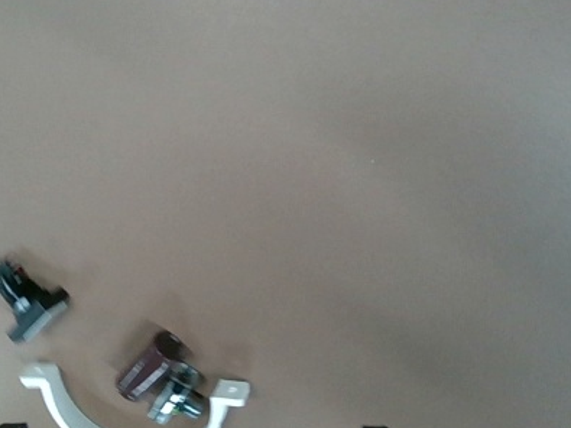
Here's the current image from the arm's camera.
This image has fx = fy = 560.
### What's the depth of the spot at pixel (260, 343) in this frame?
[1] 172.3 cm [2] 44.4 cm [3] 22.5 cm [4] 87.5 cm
2

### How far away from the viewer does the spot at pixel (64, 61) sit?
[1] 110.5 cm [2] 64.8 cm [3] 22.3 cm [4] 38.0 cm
4

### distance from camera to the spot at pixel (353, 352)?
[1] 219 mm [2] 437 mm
2

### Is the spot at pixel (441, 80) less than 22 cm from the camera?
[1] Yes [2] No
2

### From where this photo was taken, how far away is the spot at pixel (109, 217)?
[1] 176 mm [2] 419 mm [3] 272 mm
2

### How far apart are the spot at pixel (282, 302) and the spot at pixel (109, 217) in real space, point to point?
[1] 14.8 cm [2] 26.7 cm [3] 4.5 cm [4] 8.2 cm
1

